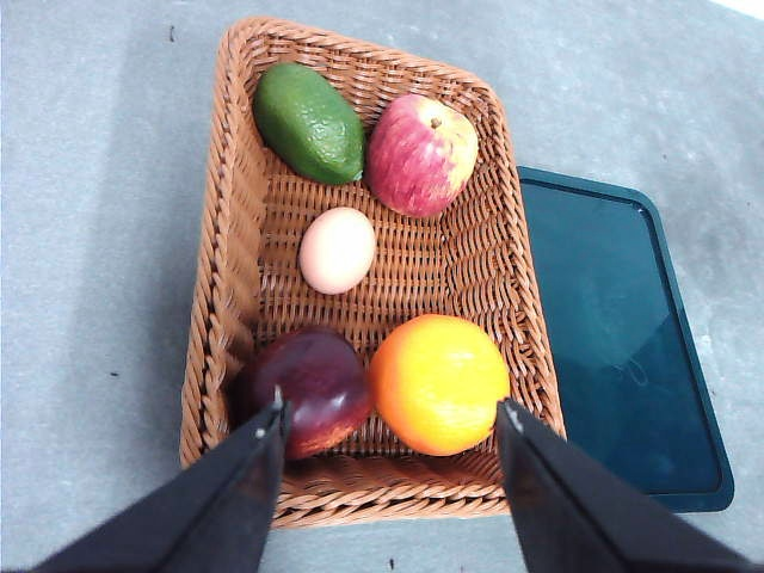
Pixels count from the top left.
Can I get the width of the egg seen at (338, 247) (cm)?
Something like 5.3 cm.
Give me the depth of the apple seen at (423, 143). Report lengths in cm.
About 32.7 cm from the camera.
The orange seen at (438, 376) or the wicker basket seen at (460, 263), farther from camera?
The wicker basket lies farther out.
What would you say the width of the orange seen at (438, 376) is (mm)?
Approximately 71 mm.
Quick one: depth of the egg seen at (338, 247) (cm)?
I'd estimate 31.3 cm.
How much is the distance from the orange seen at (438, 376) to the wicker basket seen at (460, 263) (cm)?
About 11.6 cm, straight-line.
